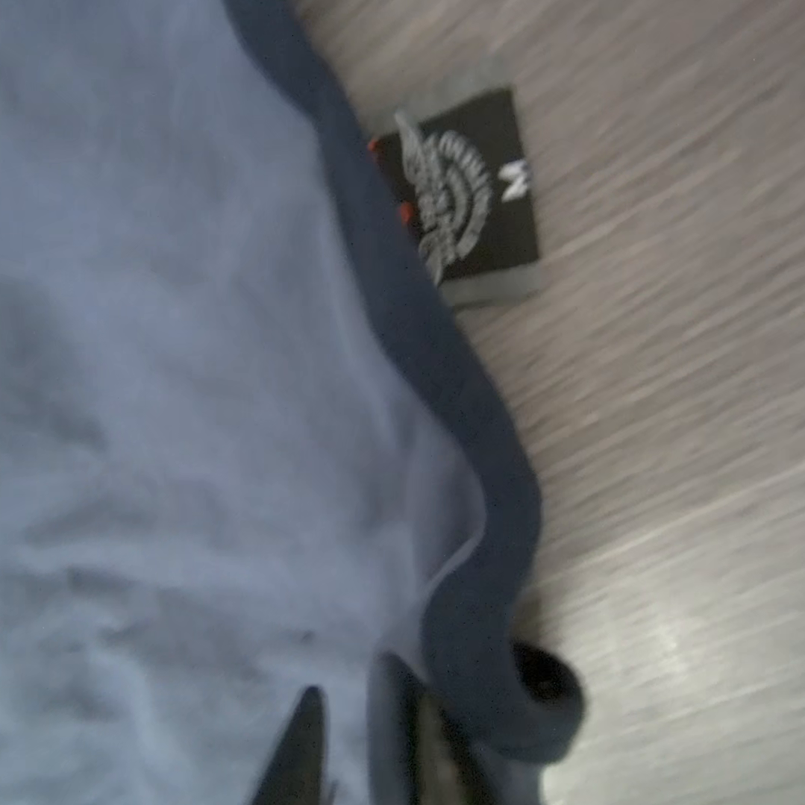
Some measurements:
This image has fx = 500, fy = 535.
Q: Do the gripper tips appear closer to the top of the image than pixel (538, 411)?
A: No.
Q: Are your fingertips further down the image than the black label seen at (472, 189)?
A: Yes.
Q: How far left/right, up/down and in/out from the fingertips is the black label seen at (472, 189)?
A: 2.1 cm to the right, 8.1 cm up and 5.1 cm forward to reach the black label seen at (472, 189).
